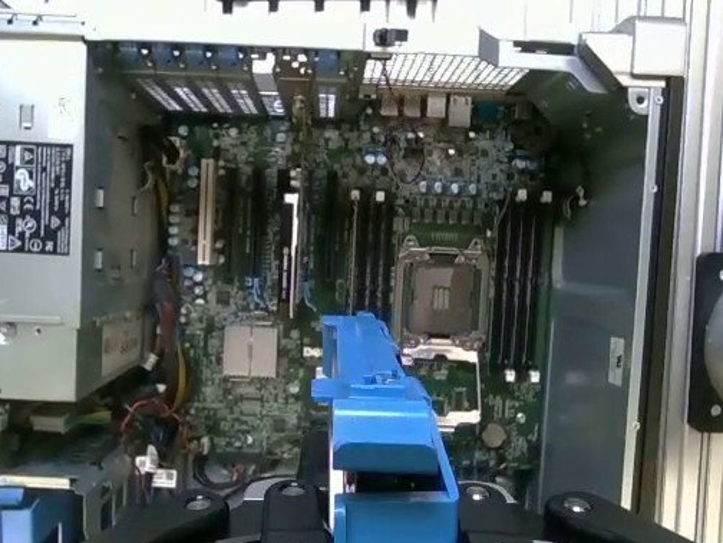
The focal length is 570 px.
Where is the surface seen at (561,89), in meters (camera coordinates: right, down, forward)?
(0.130, -0.118, 0.381)

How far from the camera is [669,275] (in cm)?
34.7

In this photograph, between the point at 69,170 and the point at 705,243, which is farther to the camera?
the point at 705,243

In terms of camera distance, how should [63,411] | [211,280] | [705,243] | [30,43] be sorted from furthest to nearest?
[705,243], [211,280], [63,411], [30,43]

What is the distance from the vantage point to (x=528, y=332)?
0.49 meters

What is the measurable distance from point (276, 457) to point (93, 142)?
0.967ft

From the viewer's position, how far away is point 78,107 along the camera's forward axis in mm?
316

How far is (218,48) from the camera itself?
0.34 metres

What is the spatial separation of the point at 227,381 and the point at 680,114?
37.4 centimetres

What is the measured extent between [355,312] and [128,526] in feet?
1.23

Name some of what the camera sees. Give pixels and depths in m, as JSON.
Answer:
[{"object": "open motherboard", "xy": [352, 262], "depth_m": 0.474}, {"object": "disk", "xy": [388, 464], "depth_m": 0.110}]

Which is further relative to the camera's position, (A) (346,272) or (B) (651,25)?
(A) (346,272)

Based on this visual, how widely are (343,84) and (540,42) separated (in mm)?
122

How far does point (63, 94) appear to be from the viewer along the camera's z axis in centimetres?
31.4

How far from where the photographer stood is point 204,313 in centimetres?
46.9

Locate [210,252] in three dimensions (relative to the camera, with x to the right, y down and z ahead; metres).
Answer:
(-0.124, -0.016, 0.459)

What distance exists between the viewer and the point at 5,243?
315 mm

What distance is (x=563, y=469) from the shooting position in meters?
0.45
